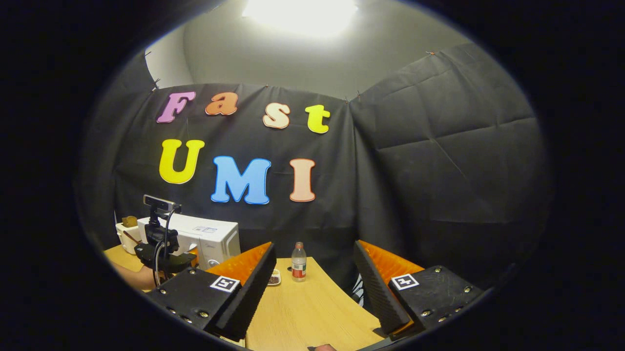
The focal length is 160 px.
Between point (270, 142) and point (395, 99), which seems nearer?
point (395, 99)

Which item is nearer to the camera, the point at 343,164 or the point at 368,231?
the point at 368,231

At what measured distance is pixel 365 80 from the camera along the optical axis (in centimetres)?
153.5

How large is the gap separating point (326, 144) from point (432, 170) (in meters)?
0.728

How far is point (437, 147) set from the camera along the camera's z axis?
18.49 inches

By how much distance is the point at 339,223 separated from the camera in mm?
967

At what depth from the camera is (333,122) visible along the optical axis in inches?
43.64

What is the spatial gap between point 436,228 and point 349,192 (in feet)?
1.976

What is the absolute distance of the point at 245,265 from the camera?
3.69 inches

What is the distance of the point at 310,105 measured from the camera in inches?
43.63

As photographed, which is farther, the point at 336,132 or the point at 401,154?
the point at 336,132

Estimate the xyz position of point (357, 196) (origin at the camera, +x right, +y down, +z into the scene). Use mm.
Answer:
(268, 119, 908)

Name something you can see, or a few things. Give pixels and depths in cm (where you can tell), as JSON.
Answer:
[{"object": "microwave", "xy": [207, 236], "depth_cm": 39.7}, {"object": "pale tray", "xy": [237, 342]}, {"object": "bottle", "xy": [298, 263], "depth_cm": 50.9}, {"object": "table", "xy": [312, 312]}]

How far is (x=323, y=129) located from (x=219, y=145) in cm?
73.0

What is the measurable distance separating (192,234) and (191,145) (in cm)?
71.5

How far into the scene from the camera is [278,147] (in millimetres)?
979

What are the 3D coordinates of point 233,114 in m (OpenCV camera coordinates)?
(-0.548, -0.503, 0.898)

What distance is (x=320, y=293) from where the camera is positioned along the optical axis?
1.425ft
